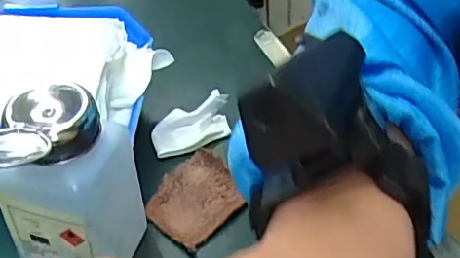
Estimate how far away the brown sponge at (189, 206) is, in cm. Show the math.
Opposite edges: (158, 229), (226, 164)
Actual size ~ 5.4 cm
Size in the image = sqrt((226 - 158)**2 + (229 - 164)**2) = 94 px
Focal length ~ 580 px
Depth = focal length * actual size / size in the image = 580 * 5.4 / 94 = 33.3 cm
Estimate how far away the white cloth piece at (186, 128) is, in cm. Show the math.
Opposite edges: (150, 136), (227, 103)
Actual size ~ 5.5 cm
Size in the image = sqrt((227 - 150)**2 + (136 - 103)**2) = 84 px
Depth = focal length * actual size / size in the image = 580 * 5.5 / 84 = 38.0 cm
